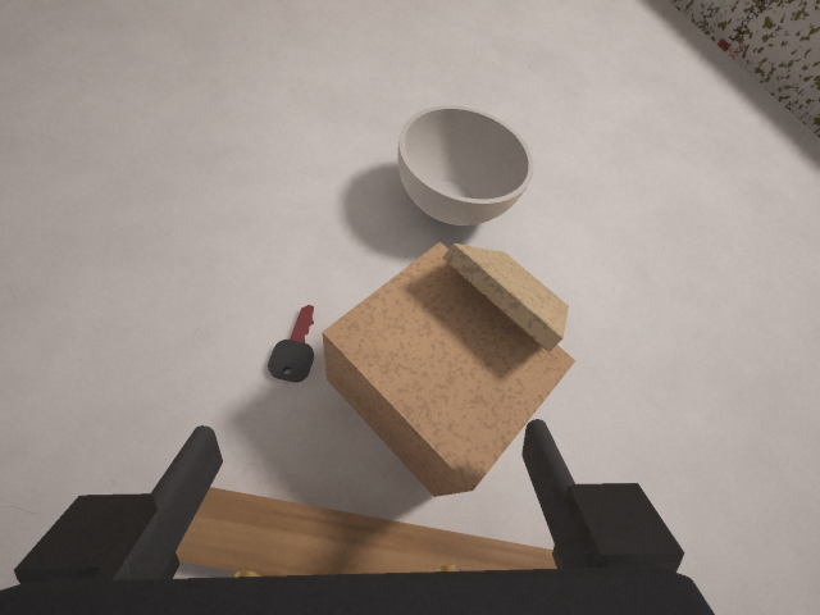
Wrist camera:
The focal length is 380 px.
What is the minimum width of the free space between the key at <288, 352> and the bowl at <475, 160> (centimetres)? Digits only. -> 8.6
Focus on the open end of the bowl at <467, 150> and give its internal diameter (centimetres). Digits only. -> 7.6
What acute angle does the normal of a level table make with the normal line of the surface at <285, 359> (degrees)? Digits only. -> 0
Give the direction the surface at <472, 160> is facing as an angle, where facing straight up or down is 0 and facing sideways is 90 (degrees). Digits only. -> 52
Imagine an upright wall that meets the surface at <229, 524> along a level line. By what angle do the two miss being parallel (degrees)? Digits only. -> 90
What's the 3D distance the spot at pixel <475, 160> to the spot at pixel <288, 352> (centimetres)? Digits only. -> 18.0
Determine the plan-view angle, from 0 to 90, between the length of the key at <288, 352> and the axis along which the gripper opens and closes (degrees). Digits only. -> 78
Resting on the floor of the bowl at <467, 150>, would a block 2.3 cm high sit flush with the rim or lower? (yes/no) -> Yes.
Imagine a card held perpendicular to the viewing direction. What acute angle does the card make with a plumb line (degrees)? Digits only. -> 61
